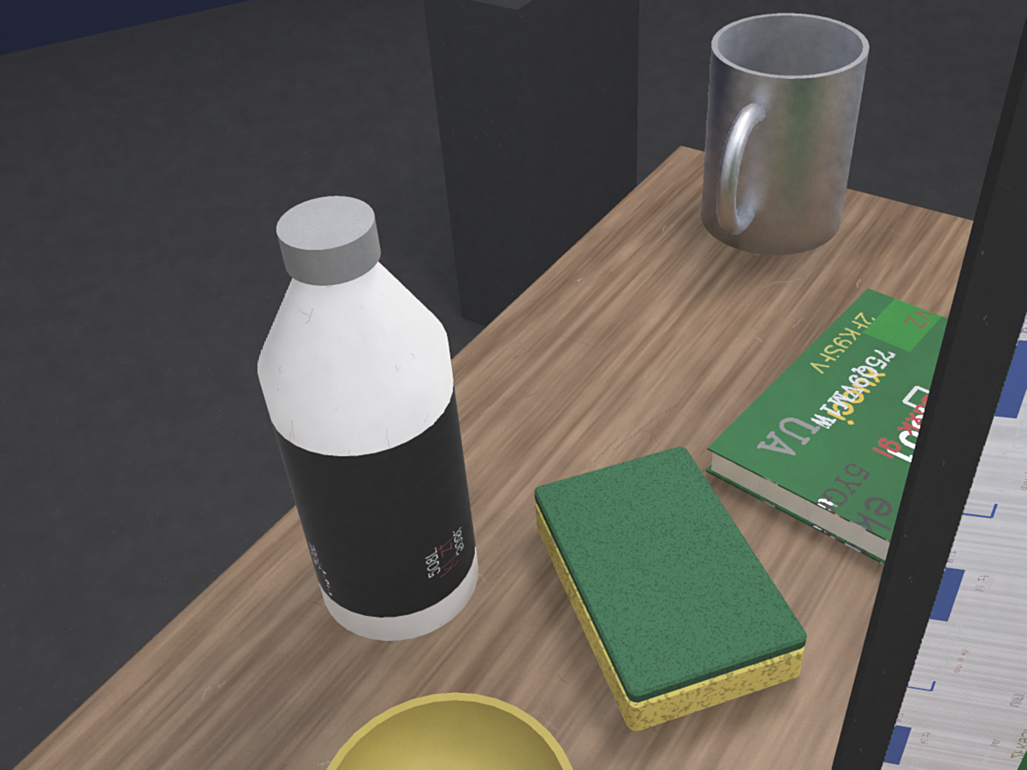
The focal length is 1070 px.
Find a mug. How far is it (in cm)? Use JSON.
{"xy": [780, 131], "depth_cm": 54.0}
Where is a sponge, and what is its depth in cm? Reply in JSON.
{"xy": [666, 588], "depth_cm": 39.3}
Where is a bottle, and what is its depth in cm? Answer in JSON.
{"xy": [368, 429], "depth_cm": 33.9}
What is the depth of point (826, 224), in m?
0.58
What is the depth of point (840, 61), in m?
0.57
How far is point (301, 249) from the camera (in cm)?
31.5
